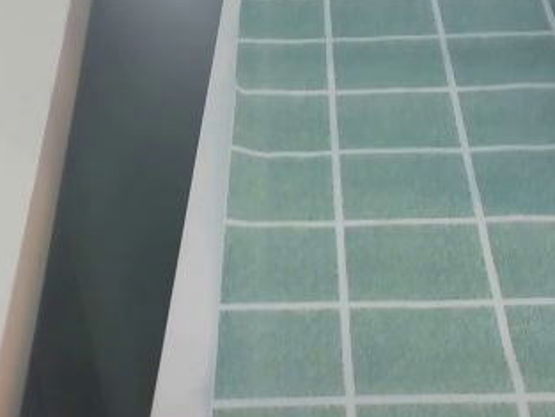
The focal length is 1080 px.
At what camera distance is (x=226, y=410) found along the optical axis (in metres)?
0.387

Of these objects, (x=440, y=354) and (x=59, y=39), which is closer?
(x=440, y=354)

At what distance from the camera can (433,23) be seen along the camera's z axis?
1.913 feet

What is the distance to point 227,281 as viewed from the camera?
43.7 centimetres

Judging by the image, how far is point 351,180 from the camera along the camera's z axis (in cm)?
48.4

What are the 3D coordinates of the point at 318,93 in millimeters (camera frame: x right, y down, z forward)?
(20, -57, 536)

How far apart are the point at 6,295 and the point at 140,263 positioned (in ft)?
1.488

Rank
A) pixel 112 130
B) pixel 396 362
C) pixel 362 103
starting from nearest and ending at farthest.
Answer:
pixel 396 362, pixel 362 103, pixel 112 130

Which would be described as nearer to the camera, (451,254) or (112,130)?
(451,254)

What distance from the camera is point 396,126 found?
51.4cm

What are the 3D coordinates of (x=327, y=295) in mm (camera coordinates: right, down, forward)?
(20, 35, 430)

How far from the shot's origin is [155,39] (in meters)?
0.761

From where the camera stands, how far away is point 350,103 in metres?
0.528

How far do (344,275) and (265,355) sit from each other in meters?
0.053

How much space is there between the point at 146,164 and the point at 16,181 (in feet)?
1.124

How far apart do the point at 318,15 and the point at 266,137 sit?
0.113 meters

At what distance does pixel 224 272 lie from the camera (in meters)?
0.441

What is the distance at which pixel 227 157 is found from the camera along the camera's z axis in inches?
19.69

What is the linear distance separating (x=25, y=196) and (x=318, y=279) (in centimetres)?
13.8

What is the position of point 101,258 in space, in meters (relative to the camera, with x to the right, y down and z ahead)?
(-0.143, 0.040, 0.876)

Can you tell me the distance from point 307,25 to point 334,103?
7.4cm

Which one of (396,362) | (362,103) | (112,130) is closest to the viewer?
(396,362)

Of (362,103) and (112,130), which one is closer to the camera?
(362,103)
